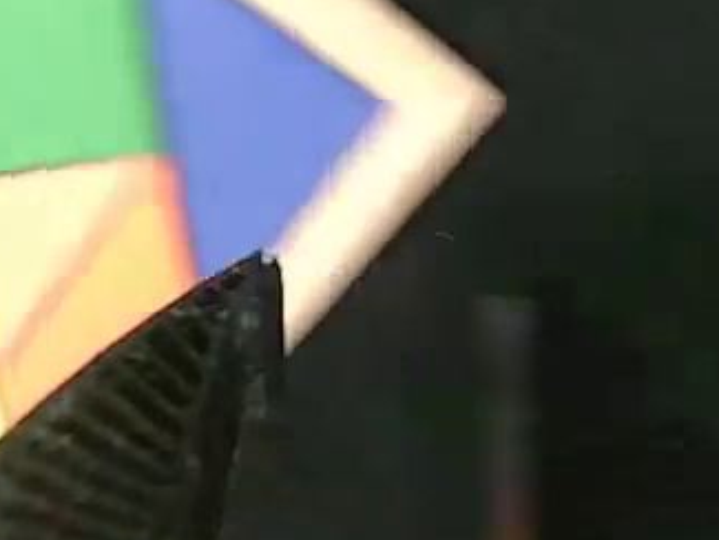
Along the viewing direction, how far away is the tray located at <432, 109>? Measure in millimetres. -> 165 millimetres
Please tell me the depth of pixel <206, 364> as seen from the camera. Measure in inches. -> 4.3 inches
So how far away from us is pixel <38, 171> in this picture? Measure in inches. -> 6.4 inches
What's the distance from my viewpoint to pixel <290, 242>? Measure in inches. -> 6.8 inches
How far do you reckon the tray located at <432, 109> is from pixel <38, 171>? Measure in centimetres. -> 6.5 centimetres
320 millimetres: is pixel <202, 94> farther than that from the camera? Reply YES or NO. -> NO
